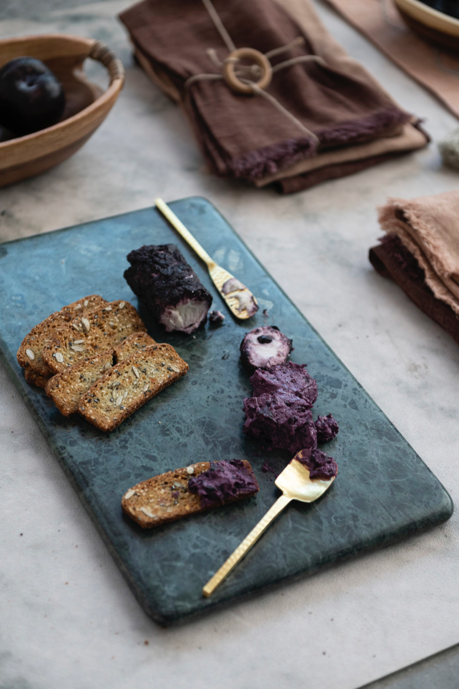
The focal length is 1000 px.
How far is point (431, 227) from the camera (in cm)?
77.3
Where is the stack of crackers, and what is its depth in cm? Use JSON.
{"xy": [98, 360], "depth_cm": 66.5}
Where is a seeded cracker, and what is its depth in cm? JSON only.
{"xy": [171, 497], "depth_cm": 60.5}
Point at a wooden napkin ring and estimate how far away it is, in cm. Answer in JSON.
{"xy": [257, 61], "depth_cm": 94.4}
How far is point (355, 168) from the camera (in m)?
0.916
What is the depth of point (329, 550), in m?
0.597
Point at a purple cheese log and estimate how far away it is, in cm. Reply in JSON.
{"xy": [168, 287], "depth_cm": 68.9}
